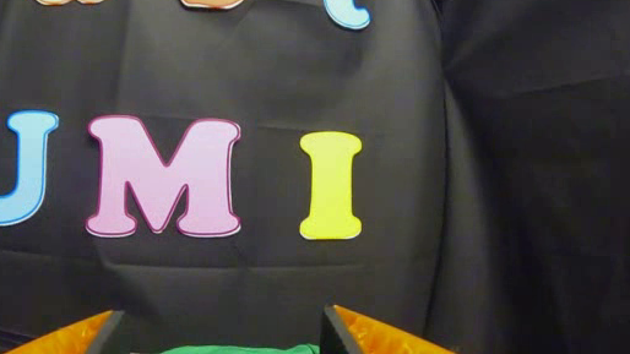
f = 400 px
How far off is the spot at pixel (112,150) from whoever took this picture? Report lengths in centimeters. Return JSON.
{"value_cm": 83.2}
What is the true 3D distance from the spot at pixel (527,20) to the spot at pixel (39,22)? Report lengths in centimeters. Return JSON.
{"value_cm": 121.8}
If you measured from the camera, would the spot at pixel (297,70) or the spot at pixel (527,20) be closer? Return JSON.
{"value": "spot at pixel (527,20)"}
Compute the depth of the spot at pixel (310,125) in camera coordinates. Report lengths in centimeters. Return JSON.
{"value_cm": 100.1}
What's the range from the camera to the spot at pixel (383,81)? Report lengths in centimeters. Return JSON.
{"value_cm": 106.3}
